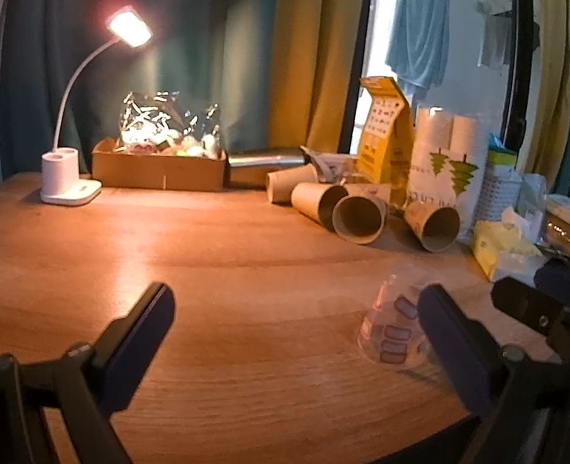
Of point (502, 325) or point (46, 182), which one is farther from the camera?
point (46, 182)

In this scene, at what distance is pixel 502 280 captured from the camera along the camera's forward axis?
136 mm

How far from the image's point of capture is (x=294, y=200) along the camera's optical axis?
51.5cm

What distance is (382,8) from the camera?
1524 millimetres

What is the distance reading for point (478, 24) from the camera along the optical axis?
144.3cm

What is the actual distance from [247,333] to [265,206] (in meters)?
0.32

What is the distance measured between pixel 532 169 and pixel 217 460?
138.5 centimetres

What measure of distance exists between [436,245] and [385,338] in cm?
27.8

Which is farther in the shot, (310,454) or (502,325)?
(502,325)

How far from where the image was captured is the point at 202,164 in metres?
0.55

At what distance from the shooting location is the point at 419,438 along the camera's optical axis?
162mm

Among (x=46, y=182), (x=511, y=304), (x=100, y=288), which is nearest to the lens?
(x=511, y=304)

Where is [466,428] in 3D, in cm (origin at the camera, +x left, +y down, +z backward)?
(-13.0, 14.8, -16.6)

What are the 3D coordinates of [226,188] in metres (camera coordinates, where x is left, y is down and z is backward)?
(0.115, -0.084, -0.600)

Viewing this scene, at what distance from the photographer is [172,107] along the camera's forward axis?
1.841 ft

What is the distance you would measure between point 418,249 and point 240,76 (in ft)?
1.48

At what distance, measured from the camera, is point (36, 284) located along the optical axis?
0.24 meters

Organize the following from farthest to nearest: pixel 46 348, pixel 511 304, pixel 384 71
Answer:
pixel 384 71
pixel 46 348
pixel 511 304

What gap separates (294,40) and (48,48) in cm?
49.5

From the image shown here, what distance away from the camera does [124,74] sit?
0.50 meters

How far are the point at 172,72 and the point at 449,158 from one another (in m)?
0.56

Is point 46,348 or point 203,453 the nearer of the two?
point 203,453

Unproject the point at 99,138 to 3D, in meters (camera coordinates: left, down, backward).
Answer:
(0.388, -0.185, -0.541)
